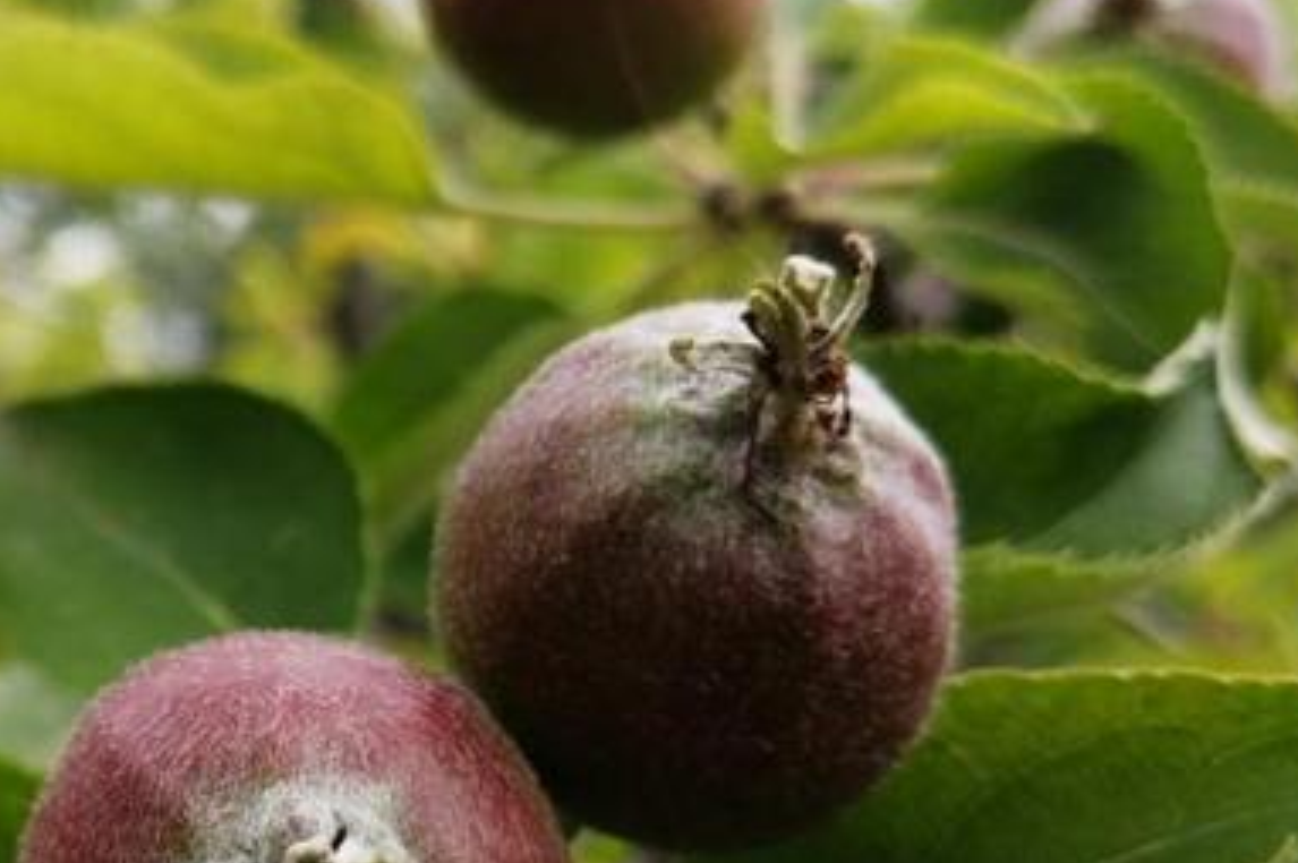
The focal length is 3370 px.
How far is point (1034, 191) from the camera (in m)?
0.293
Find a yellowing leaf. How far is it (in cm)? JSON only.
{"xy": [86, 113], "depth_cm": 29.7}
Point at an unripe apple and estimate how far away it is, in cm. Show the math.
Position in the image: (701, 569)
Endpoints: (660, 840), (790, 263)
Span in the image = sqrt((790 - 660)**2 + (840 - 263)**2) = 591 px
True span ~ 4.0 cm
Depth = focal length * true span / span in the image = 3370 * 4.0 / 591 = 22.8 cm
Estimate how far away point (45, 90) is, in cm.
29.4
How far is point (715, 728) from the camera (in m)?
0.230
